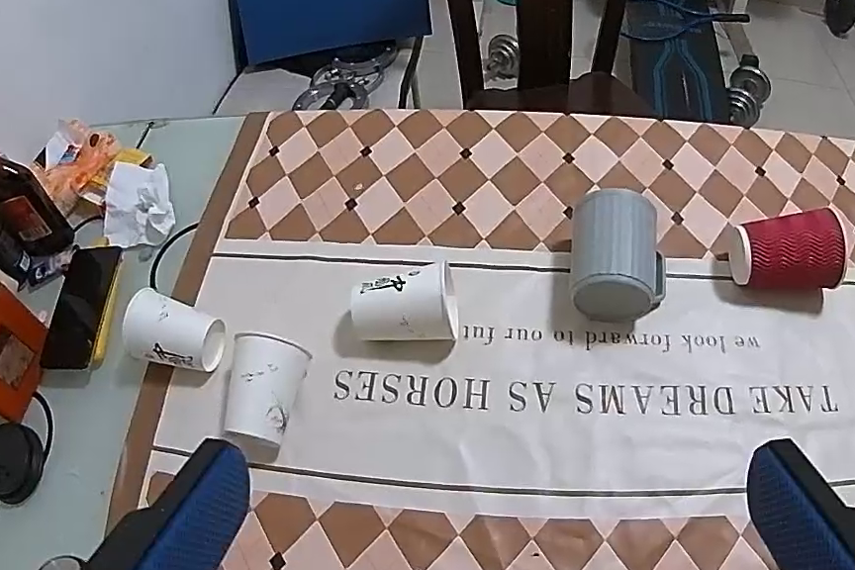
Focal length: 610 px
The length of the grey mug is about 118 millimeters.
Side to side, the width of the grey mug is about 77 millimeters.
